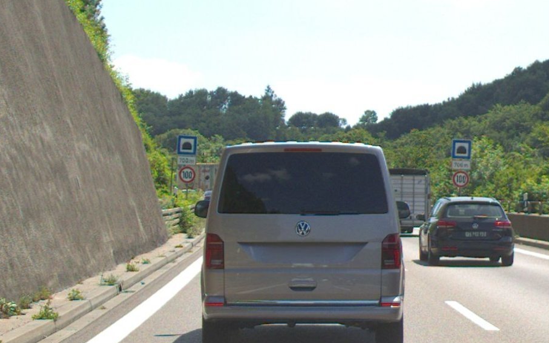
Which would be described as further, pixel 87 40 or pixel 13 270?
pixel 87 40

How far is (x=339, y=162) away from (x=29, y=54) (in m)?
13.3

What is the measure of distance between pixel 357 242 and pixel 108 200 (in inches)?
732

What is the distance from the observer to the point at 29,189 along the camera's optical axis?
2634 cm

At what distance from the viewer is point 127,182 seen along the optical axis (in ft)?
134

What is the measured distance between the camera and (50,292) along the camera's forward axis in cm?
2560

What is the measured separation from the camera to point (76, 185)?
31383 millimetres

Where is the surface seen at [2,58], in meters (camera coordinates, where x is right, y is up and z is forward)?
(-3.57, 1.47, 27.39)

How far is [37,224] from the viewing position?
26.3m

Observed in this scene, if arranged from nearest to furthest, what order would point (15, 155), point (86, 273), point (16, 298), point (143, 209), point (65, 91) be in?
point (16, 298) < point (15, 155) < point (86, 273) < point (65, 91) < point (143, 209)

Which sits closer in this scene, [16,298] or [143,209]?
[16,298]

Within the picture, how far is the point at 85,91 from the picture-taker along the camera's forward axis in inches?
1457

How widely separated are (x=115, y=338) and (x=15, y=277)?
101 inches

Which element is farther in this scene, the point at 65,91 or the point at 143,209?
the point at 143,209

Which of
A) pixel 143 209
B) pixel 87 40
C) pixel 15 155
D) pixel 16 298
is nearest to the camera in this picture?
pixel 16 298

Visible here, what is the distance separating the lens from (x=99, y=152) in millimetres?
36954

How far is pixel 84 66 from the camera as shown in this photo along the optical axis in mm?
38321

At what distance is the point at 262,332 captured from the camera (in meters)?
18.4

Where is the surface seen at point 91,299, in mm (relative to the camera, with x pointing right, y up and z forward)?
(-2319, -1608, 26331)

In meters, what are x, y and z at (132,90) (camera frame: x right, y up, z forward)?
(-3.37, 1.91, 49.53)

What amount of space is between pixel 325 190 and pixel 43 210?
9.61 meters

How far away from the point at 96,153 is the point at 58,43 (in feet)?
8.15

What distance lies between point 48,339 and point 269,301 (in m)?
3.40
